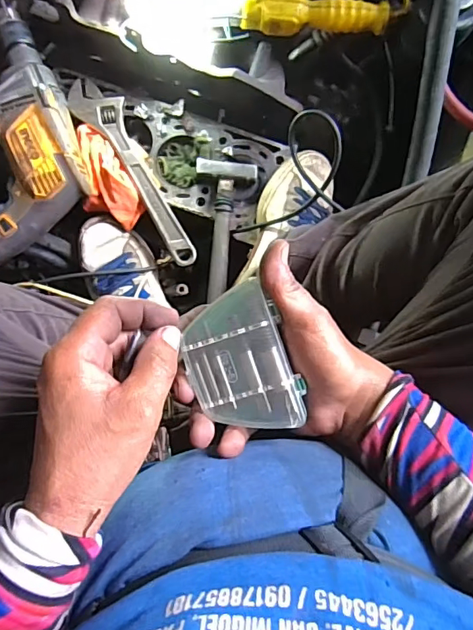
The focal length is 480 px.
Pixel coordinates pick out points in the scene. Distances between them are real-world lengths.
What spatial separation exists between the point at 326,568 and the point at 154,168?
55.9cm

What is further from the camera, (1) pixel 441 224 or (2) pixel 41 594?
(1) pixel 441 224

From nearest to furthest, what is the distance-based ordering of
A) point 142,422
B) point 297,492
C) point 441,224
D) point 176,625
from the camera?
1. point 176,625
2. point 142,422
3. point 297,492
4. point 441,224

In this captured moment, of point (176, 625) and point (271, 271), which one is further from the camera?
point (271, 271)

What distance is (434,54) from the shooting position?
17.39 inches

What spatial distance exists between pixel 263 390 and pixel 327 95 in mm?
565

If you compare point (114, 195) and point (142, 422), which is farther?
point (114, 195)

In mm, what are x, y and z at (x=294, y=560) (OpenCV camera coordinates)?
(29, 123, 241)

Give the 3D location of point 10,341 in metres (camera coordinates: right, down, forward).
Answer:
(-0.170, 0.020, 0.363)

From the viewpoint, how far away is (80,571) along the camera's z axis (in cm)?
26.3

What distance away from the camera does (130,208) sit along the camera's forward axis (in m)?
0.650

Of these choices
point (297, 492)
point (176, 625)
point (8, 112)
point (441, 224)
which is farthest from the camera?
point (8, 112)

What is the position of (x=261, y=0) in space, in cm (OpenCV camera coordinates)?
(3.0, -37.5, 55.8)

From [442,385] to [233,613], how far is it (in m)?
0.192

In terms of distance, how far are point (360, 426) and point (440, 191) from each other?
184mm

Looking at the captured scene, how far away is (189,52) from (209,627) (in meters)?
0.625

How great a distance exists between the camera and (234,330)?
1.045ft

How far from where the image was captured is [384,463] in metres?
0.309

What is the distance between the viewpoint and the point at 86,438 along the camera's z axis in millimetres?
250

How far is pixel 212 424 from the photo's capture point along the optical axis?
320 millimetres

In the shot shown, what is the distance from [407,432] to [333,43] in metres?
0.642

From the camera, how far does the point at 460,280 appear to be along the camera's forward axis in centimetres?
31.6

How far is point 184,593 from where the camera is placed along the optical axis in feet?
0.782
